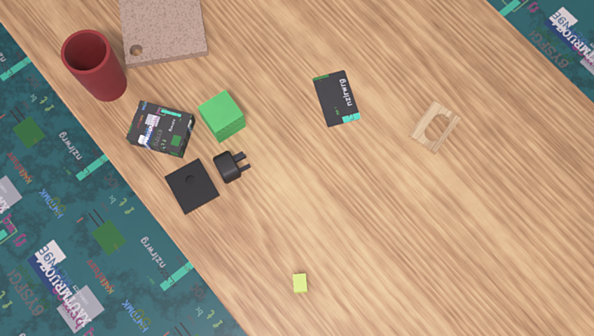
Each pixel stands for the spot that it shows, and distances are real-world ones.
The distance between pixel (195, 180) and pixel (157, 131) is 9 cm.
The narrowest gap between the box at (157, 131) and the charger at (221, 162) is 5 cm.
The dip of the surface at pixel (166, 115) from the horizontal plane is 0 degrees.
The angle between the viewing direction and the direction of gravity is 17 degrees.
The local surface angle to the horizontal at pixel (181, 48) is 0 degrees.
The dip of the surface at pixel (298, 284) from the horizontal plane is 0 degrees.
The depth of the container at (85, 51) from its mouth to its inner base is 11 cm.
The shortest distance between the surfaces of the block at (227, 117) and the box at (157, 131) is 1 cm.
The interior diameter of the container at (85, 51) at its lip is 6 cm.
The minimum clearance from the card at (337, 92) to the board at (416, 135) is 8 cm.
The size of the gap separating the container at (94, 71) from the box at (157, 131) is 4 cm.
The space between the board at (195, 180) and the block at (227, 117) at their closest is 4 cm.
